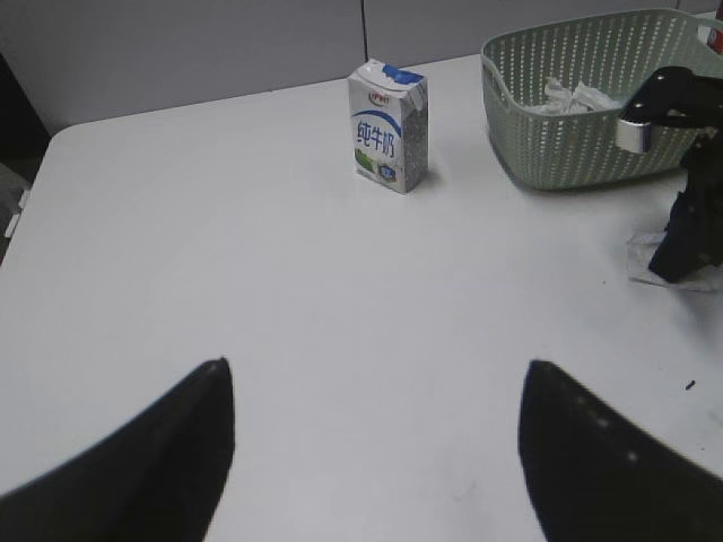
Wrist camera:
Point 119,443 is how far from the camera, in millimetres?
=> 85 millimetres
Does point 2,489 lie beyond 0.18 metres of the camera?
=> yes
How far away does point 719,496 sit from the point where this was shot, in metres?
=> 0.070 metres
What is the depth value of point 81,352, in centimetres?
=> 42.9 centimetres
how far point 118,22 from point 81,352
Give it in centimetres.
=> 36.6 centimetres
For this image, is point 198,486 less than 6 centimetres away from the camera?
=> no
